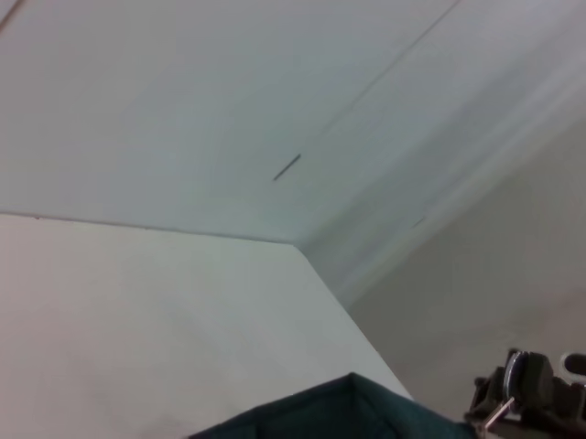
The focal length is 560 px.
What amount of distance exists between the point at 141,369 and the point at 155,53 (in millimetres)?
222

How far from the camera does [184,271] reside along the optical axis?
558 millimetres

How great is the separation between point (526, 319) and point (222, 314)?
1.18m

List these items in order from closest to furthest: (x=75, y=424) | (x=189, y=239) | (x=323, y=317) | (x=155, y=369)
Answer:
(x=75, y=424), (x=155, y=369), (x=189, y=239), (x=323, y=317)

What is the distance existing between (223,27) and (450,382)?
54.64 inches

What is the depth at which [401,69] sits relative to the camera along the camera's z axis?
60.1cm

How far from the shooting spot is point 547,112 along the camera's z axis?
1.17 m

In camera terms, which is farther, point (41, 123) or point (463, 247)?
point (463, 247)

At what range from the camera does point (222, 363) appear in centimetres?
49.3

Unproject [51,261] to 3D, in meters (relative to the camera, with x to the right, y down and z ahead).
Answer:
(-0.174, 0.029, 0.416)

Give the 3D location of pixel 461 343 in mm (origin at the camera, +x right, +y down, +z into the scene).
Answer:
(477, 333, 1536)

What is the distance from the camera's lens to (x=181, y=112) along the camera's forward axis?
43.6cm

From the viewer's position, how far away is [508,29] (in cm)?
68.5

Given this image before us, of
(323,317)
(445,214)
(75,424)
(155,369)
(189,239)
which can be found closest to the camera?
(75,424)

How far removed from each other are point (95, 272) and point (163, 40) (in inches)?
7.58

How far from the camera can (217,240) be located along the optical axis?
0.67 m

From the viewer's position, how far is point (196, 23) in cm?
36.7

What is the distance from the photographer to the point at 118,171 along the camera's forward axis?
0.45 m

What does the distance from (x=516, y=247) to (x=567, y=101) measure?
0.44 meters

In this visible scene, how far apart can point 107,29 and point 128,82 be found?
0.05 m

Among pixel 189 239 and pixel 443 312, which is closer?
pixel 189 239

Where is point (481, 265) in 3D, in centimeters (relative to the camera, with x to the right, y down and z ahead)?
(52.5, 11.8, 152.2)

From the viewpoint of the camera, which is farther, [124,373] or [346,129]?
[346,129]
